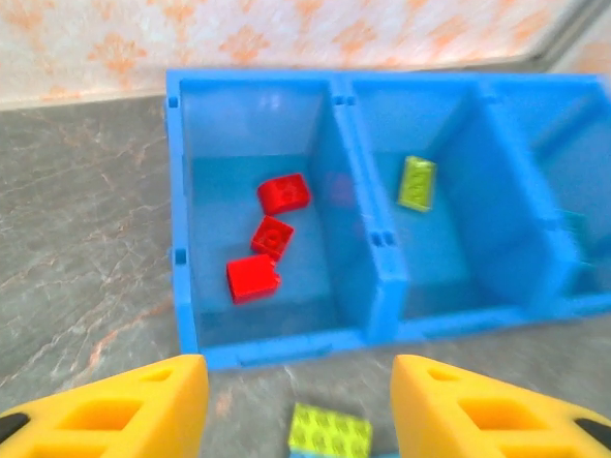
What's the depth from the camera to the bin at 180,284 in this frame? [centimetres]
Roughly 26.1 centimetres.
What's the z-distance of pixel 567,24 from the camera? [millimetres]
Roughly 601 millimetres.
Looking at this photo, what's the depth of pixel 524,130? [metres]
Roughly 0.496 metres.
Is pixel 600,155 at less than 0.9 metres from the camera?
Yes.
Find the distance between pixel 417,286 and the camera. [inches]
Roughly 16.3 inches.
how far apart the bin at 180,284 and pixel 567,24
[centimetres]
Roughly 66.9 centimetres.
